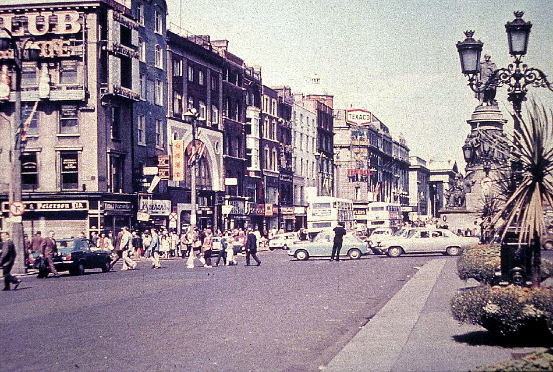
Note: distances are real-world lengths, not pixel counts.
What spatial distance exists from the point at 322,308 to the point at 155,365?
7.08 metres

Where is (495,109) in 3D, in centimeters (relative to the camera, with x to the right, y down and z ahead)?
(1093, -384, 3969)

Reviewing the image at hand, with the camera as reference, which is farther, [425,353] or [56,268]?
[56,268]

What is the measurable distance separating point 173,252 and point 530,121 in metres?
44.6

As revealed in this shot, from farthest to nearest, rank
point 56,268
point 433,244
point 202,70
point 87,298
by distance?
1. point 202,70
2. point 433,244
3. point 56,268
4. point 87,298

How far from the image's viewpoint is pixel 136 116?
180ft

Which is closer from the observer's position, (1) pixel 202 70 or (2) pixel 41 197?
(2) pixel 41 197

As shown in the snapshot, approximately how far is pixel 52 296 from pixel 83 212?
2845 centimetres

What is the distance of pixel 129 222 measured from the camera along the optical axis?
52.9 metres

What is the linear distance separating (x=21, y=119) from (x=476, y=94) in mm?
24677

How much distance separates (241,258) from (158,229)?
7.64 metres

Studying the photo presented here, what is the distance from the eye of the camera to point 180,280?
2666 centimetres

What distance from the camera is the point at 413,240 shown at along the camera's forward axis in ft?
150

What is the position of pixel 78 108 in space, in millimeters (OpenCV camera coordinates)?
(-12695, -4959, 50812)

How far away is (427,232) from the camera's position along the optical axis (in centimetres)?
4500

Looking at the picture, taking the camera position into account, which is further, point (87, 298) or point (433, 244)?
point (433, 244)

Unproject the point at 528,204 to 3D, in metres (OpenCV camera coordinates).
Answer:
(3.21, 0.24, 10.08)

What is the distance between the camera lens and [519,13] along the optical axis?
1562cm

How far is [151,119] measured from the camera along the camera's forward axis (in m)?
56.8

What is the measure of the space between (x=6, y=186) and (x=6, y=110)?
16.5 feet

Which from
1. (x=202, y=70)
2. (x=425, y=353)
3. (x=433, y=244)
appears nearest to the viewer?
(x=425, y=353)

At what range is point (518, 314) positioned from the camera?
9.65 metres

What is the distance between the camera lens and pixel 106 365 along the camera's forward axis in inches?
404
